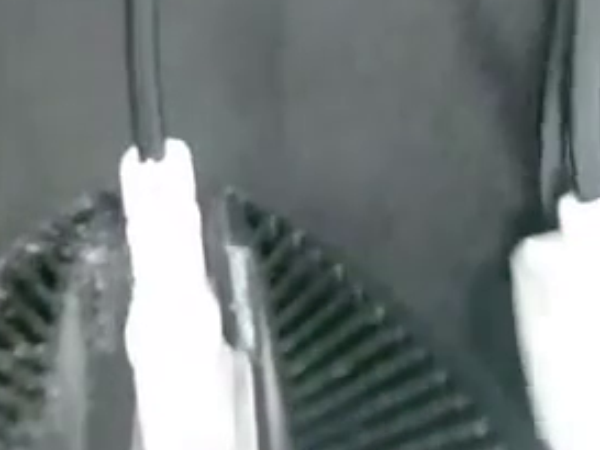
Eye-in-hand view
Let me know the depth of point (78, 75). It's about 0.15 m away.
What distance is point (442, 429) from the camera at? Estimated at 0.09 m.
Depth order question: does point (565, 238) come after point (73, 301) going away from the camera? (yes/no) Yes.
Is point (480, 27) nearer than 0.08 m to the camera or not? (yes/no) No.
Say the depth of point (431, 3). Maybe 0.16 m.
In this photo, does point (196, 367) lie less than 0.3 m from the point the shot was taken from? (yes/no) Yes.
